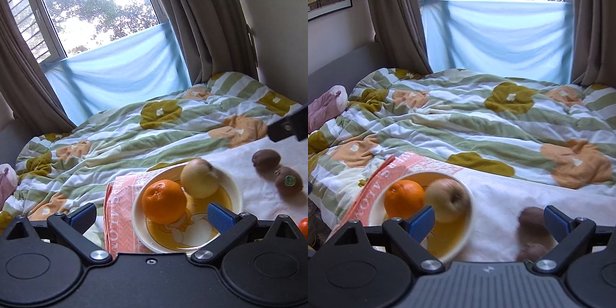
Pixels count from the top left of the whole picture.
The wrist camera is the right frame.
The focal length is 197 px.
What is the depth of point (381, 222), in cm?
31.9
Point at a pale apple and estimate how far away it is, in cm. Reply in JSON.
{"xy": [448, 200], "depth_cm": 29.4}
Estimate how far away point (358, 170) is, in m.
0.71
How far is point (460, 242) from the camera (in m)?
0.28
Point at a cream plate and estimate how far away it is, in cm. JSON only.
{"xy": [471, 211], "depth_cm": 31.6}
